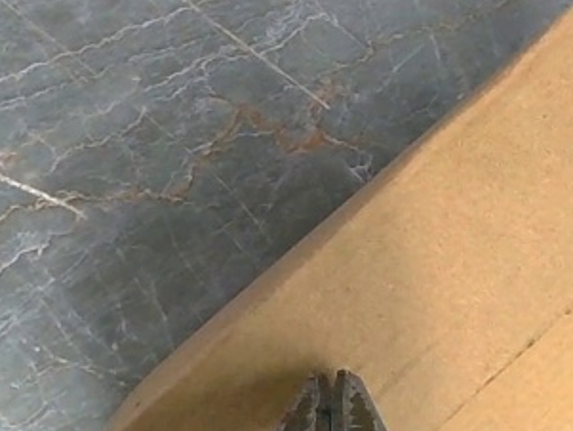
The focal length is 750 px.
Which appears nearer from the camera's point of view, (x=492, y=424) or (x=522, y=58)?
(x=522, y=58)

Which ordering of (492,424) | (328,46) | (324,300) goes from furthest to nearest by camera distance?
1. (328,46)
2. (492,424)
3. (324,300)

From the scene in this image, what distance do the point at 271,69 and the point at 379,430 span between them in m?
0.17

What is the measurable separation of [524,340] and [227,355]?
63 millimetres

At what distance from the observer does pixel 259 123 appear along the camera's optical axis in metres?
0.25

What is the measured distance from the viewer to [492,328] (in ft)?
0.50

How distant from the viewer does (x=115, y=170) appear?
23.9cm

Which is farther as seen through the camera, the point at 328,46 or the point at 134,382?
the point at 328,46

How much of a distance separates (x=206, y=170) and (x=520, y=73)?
0.12 meters

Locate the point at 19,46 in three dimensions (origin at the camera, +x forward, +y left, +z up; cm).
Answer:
(23.8, 8.0, 5.0)

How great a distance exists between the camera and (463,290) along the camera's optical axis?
15.2 centimetres

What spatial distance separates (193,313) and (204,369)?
0.305 ft

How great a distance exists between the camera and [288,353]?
0.15m

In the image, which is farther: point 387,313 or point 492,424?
point 492,424

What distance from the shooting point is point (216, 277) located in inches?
9.49

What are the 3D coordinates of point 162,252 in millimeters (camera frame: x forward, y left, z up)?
(238, 39, -12)

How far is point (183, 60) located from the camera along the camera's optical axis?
25.1cm

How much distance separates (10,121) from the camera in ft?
0.77

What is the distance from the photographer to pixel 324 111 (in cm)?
26.1

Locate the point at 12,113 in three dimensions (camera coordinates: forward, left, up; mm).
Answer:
(234, 82, 30)

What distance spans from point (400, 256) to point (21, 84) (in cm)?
14.2

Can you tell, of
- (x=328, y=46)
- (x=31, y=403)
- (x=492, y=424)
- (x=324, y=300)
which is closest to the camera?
(x=324, y=300)
